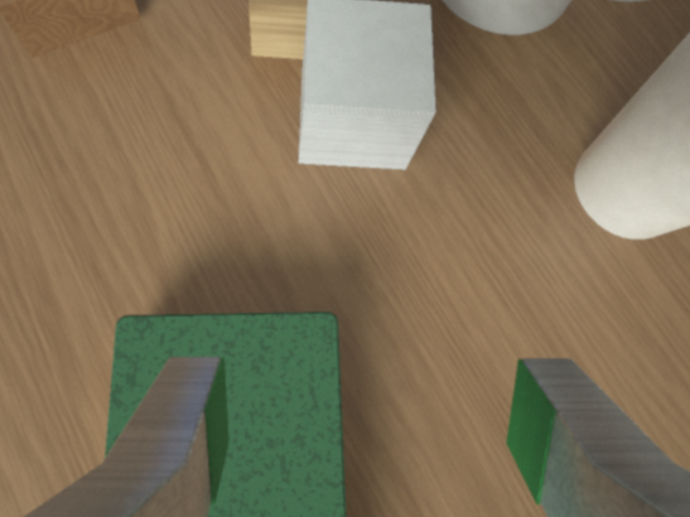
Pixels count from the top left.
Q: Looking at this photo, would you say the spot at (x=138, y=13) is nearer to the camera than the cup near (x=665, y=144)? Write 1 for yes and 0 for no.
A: 0
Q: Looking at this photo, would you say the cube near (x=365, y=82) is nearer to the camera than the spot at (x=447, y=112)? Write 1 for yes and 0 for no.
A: 1
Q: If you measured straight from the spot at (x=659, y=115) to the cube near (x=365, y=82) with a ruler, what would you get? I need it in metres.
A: 0.100 m
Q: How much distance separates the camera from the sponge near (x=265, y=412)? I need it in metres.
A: 0.175 m
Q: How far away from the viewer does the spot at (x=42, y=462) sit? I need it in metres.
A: 0.189 m
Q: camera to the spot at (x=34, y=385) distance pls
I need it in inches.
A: 7.7 in
